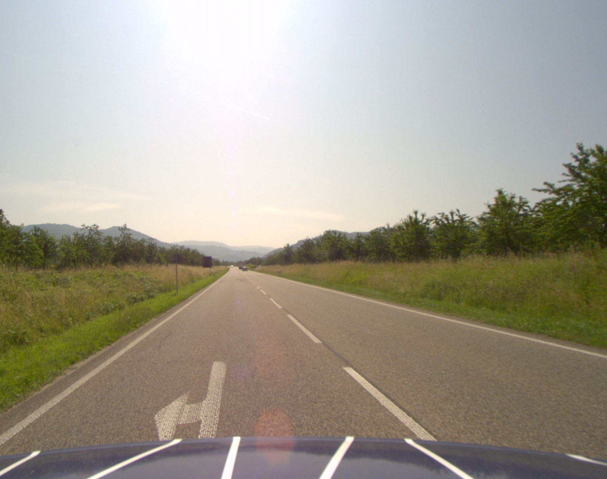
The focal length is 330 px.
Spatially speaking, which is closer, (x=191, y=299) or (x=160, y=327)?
(x=160, y=327)

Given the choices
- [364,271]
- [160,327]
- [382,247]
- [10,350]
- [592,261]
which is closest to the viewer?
[10,350]

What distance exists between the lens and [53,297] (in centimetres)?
928

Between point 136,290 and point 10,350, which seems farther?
point 136,290

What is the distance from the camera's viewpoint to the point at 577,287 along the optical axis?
36.3ft

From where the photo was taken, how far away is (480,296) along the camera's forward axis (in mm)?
12738

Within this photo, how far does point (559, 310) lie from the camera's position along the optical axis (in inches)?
405

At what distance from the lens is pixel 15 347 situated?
6.08 meters

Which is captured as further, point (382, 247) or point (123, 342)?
point (382, 247)

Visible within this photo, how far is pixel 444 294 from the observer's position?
47.7 feet

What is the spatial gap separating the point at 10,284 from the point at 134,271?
41.6ft

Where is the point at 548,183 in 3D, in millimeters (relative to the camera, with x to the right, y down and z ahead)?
(14649, -3255, 24815)

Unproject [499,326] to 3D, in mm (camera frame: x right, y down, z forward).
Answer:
(4637, 2202, 9220)

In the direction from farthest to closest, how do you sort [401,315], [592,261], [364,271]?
[364,271]
[592,261]
[401,315]

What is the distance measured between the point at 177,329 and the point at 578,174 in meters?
24.2

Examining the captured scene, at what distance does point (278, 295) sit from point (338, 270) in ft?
44.2

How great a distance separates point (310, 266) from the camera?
44.6 meters

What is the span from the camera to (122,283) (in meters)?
15.7

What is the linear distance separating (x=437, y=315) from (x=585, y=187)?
1585 cm

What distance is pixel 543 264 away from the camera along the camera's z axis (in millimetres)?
13519

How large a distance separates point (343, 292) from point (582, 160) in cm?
1561

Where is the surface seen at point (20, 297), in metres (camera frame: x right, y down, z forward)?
(-7.73, 1.54, 7.69)

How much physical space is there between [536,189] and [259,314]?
21.3 meters
